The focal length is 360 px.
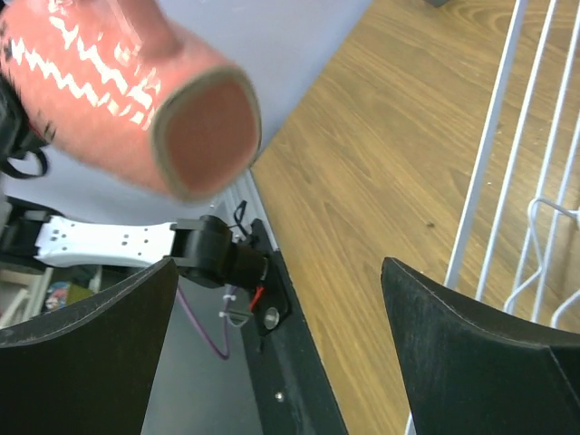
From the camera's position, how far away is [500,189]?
1.037ft

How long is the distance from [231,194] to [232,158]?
24.59 inches

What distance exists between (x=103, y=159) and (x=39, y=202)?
0.669m

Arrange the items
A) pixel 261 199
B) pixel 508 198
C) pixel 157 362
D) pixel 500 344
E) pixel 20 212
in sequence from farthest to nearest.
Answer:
pixel 261 199, pixel 20 212, pixel 508 198, pixel 157 362, pixel 500 344

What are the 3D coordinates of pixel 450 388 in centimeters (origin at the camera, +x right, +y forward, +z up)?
(3.7, 8.3, -4.0)

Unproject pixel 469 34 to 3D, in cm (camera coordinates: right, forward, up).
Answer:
(20.1, 39.8, 20.9)

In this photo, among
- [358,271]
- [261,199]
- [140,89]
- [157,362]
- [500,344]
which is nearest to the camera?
[500,344]

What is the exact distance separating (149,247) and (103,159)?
0.373 m

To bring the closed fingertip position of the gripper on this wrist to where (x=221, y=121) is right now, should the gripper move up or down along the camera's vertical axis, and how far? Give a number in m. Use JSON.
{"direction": "up", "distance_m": 0.051}

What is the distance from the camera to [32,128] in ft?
0.441

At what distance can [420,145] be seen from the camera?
0.401m

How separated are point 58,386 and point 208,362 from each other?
22.14 inches

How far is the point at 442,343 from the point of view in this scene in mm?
87

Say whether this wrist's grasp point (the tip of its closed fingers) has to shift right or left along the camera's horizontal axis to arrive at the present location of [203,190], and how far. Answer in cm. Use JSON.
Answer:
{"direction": "left", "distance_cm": 2.4}

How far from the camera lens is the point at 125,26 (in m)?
0.102

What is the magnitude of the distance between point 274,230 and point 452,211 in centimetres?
29.6

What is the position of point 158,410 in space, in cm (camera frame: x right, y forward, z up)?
(-25.6, 67.0, -36.3)

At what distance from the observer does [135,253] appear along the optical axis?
46.4 cm

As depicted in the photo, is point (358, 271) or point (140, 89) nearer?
point (140, 89)

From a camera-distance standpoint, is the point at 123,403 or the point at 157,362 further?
the point at 157,362

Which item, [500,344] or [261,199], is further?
[261,199]

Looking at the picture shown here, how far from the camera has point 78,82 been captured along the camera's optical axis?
11.0cm

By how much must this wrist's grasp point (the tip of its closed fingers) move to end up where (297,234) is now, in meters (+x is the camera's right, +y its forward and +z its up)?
(0.014, 0.375, -0.002)

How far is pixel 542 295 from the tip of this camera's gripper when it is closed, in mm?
230

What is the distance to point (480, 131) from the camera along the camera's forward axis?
349 mm

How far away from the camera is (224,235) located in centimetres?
47.9

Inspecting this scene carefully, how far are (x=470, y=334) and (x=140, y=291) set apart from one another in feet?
0.310
